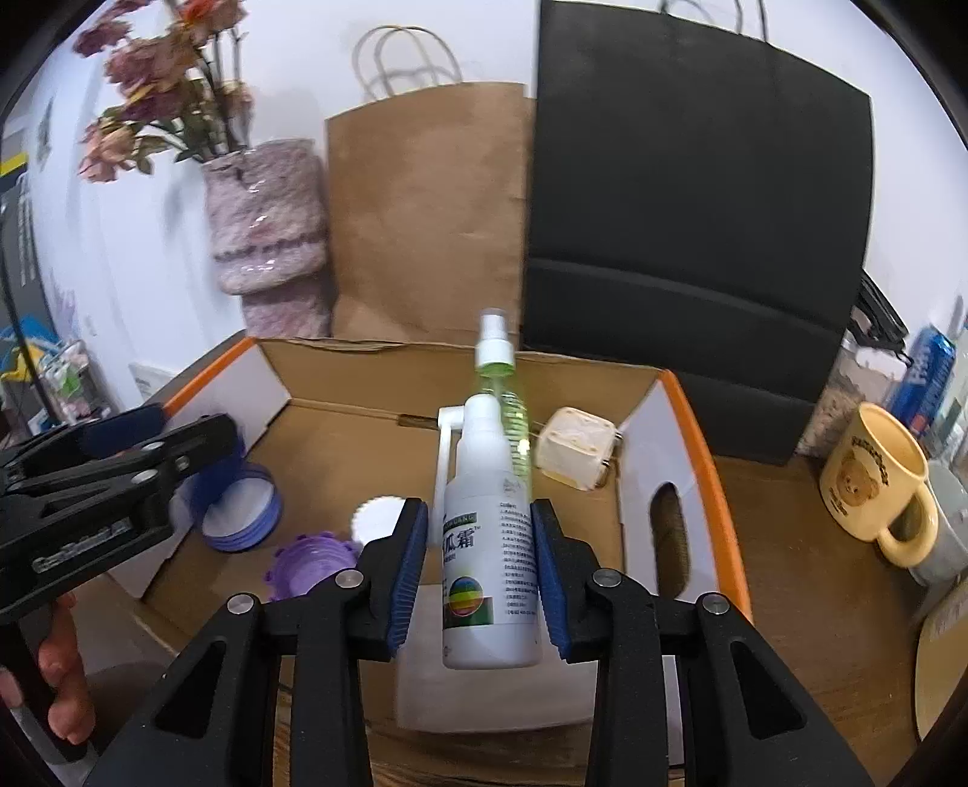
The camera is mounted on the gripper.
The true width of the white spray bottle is 26 millimetres.
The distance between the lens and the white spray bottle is 99 millimetres.
